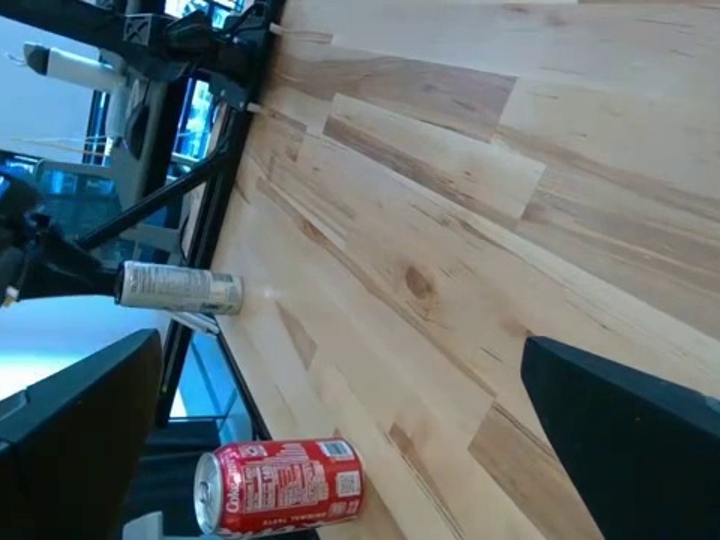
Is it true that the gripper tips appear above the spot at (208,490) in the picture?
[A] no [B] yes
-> B
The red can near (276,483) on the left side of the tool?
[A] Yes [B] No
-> A
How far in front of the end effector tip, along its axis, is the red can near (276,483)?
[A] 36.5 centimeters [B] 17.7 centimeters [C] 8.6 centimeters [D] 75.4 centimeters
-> B
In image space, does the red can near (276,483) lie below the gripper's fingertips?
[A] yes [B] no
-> A
